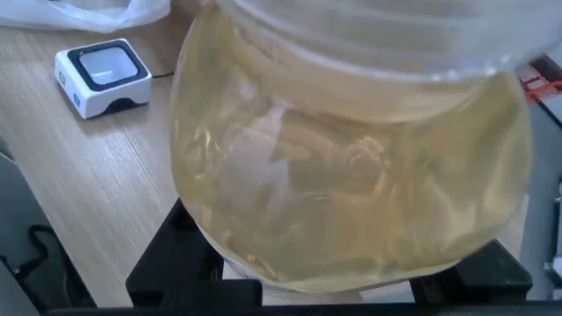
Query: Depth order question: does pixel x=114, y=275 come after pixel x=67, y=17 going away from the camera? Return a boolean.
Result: false
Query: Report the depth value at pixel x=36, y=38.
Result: roughly 18.7 inches
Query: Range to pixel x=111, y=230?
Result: roughly 15.2 inches
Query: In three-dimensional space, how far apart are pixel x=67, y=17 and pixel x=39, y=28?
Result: roughly 2.0 inches
